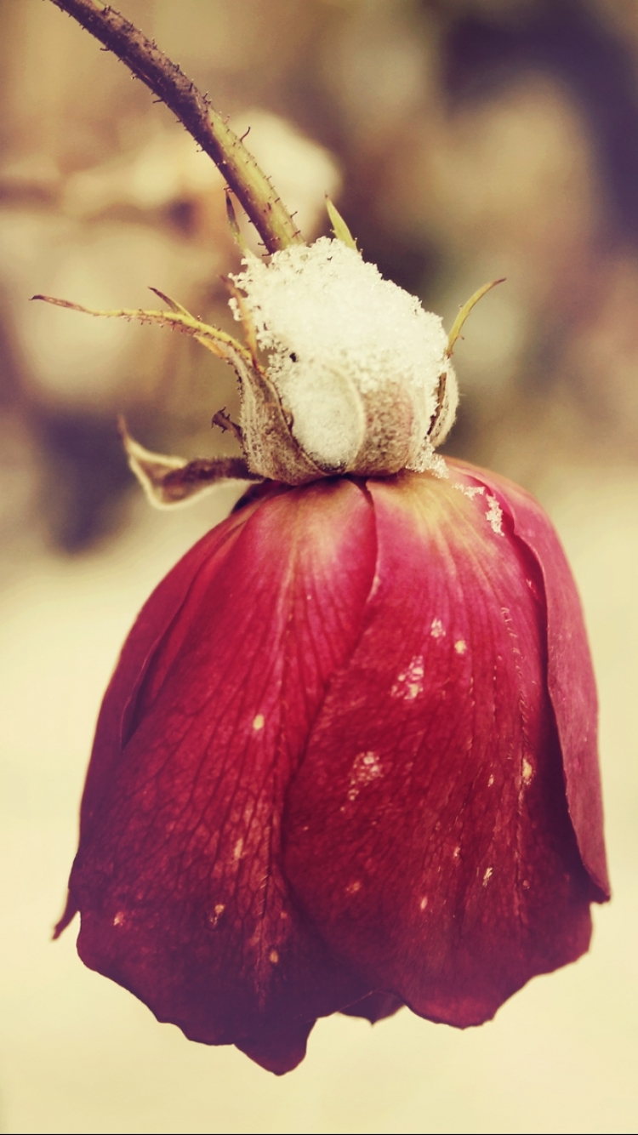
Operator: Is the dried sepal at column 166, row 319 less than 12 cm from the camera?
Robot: yes
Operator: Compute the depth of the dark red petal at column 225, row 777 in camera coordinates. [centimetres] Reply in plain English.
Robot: About 7.4 cm.
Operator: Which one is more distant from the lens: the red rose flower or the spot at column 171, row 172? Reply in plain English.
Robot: The spot at column 171, row 172 is the more distant one.
